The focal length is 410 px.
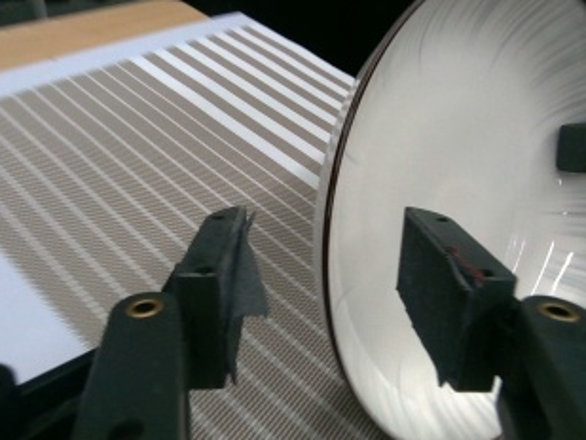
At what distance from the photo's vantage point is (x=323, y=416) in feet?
0.549

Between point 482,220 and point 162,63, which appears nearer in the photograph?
point 482,220

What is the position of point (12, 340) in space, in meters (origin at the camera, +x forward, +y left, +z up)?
(0.162, 0.113, -0.048)

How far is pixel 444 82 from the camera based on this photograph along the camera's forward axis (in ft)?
0.552

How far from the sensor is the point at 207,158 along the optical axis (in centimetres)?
25.5

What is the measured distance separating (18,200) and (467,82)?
0.222 meters

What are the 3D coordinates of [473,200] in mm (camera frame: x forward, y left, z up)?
(201, -87, 10)

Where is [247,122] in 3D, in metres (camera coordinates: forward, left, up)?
(0.289, 0.032, 0.068)

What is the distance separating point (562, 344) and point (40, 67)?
1.106 feet

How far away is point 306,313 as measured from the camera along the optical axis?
0.197 meters

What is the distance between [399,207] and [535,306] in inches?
4.06

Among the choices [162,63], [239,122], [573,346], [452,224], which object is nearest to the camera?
[573,346]

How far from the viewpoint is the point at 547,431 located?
0.209 ft

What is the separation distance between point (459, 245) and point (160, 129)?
22.5 cm

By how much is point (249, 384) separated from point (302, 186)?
12.6 centimetres

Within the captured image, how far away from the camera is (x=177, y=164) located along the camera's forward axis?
9.71 inches

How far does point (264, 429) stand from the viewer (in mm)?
159

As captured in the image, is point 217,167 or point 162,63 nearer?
point 217,167

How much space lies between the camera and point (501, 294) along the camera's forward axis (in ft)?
0.240

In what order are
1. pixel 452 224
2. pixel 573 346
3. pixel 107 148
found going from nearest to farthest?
pixel 573 346
pixel 452 224
pixel 107 148

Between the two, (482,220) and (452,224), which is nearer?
(452,224)

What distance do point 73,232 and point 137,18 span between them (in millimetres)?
276

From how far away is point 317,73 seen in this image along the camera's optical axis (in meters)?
0.357
